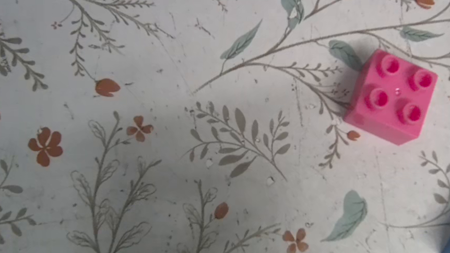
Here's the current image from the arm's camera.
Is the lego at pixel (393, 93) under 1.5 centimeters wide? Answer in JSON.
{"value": false}
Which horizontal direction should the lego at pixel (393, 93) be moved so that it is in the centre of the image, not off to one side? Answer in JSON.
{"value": "left"}
